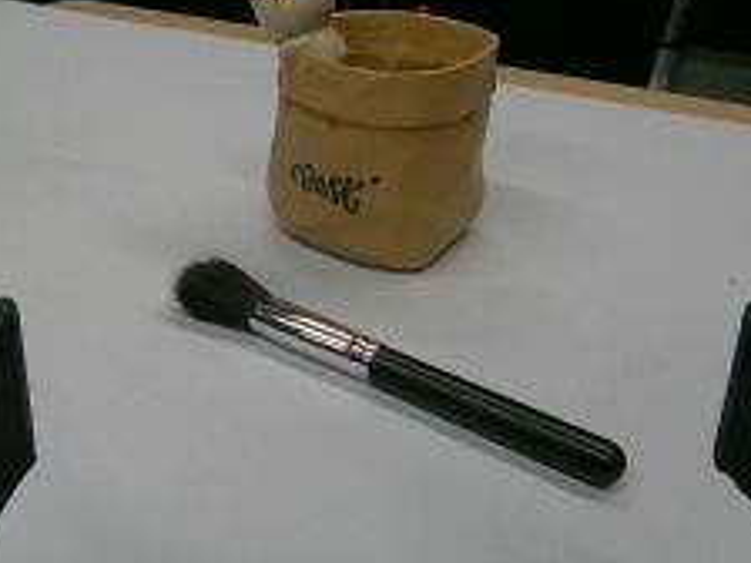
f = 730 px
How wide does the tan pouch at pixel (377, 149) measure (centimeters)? 7.4 centimeters
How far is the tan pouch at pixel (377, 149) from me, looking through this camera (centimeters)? 24.5 centimeters
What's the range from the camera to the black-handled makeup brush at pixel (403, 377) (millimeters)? 209 millimeters
